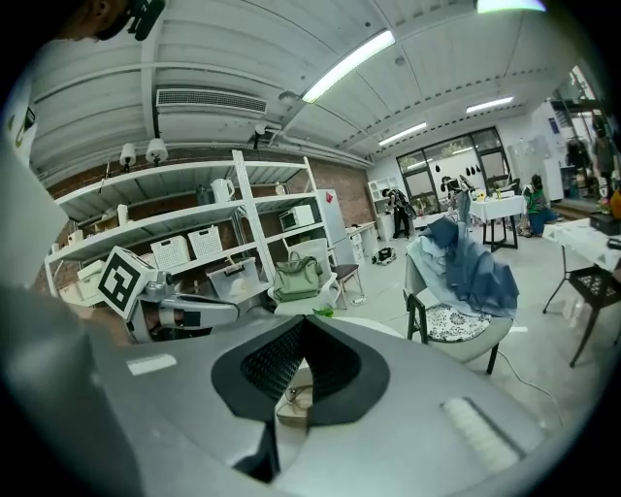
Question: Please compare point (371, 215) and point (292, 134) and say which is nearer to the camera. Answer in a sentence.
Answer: Between point (292, 134) and point (371, 215), the nearer to the camera turns out to be point (292, 134).

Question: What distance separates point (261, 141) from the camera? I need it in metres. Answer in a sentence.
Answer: From the lens, point (261, 141) is about 2.0 metres away.

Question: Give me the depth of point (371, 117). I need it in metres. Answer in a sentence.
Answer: Along the camera's viewing axis, point (371, 117) is 2.3 metres out.

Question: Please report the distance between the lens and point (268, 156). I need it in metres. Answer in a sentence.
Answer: The depth of point (268, 156) is 2.3 metres.

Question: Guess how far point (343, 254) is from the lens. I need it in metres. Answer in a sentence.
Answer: By my estimate, point (343, 254) is 2.2 metres from the camera.

